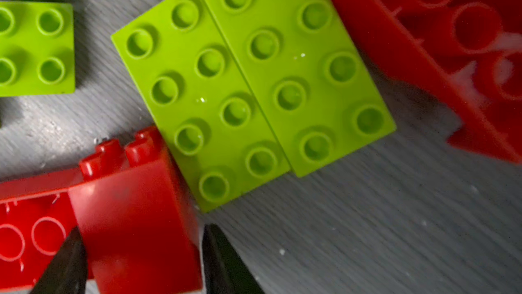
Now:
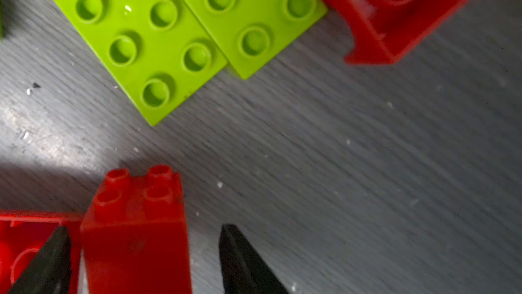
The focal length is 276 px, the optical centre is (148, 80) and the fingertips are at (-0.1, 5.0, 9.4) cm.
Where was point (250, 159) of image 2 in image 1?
[317, 230]
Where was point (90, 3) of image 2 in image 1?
[166, 86]
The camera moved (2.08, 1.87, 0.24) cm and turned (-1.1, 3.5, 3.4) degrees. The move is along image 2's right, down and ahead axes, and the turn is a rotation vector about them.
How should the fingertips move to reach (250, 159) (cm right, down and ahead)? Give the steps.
In image 1: (317, 230)
Lens distortion: small
Without the rotation = (317, 230) rotated by (1.1, -3.5, -3.4) degrees = (301, 209)
Parallax in x = 301 - 250 = 51 px
Pixels from centre = 301 - 148 = 153 px
Depth = (focal length * move right - pixels from centre * move ahead) / parallax = (276 * 2.08 - 153 * 0.24) / 51 = (574.08 - 36.72) / 51 = 537.36 / 51 = 10.5 cm
Right of the camera: about 3.9 cm
Down from the camera: about 2.8 cm
From the fingertips = (right, down, depth) - fingertips = (3.9, 2.8, 10.5) - (-0.1, 5.0, 9.4) = (4.0, -2.2, 1.1) cm
Between the fingers? no
